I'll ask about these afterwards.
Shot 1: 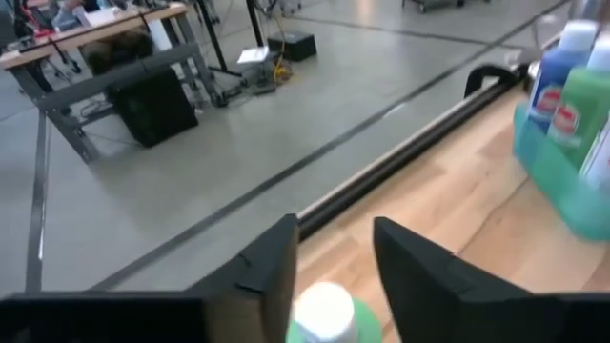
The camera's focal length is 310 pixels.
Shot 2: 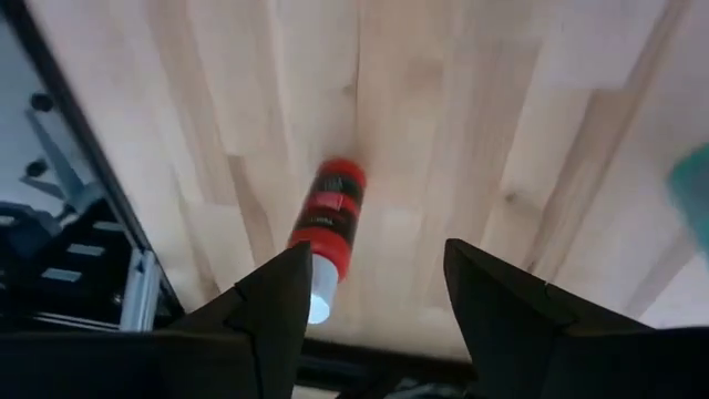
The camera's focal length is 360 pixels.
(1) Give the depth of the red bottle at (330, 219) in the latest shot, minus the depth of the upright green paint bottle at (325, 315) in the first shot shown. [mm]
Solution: 56 mm
